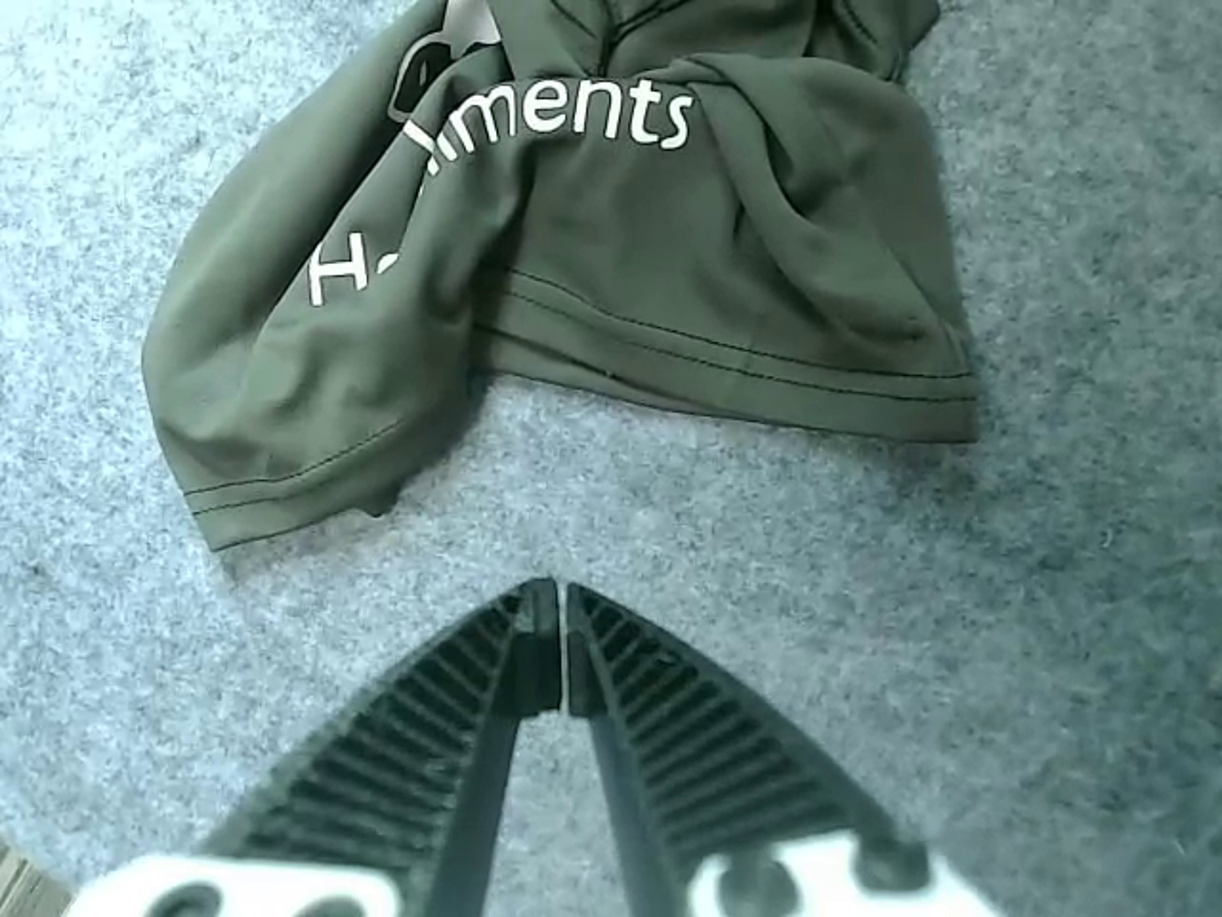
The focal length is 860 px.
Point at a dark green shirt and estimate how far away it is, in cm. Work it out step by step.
Location: (575, 251)
Endpoints: (160, 299), (940, 183)
Size in pixels = sqrt((940 - 160)^2 + (299 - 183)^2) = 789 px
True size ≈ 22.3 cm
Depth = focal length * true size / size in pixels = 860 * 22.3 / 789 = 24.3 cm
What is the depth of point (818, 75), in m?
0.220
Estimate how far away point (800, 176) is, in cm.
21.9
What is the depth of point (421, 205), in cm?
22.2
